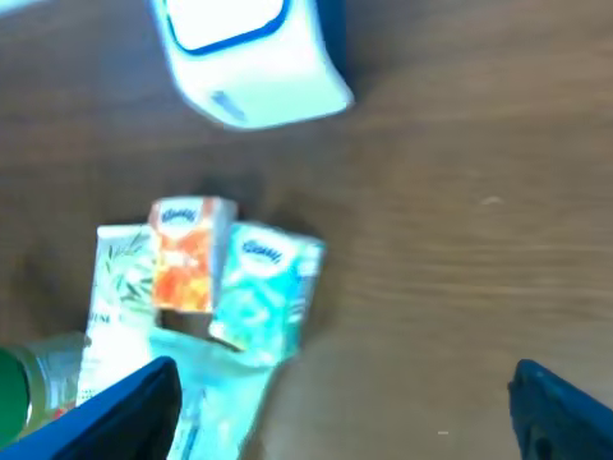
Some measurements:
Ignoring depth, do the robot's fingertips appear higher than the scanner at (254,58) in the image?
no
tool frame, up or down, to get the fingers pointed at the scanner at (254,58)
up
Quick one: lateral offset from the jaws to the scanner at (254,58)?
left 4.5 cm
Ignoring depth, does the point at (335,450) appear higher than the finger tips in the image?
no
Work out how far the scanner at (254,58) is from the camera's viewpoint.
20.8 cm
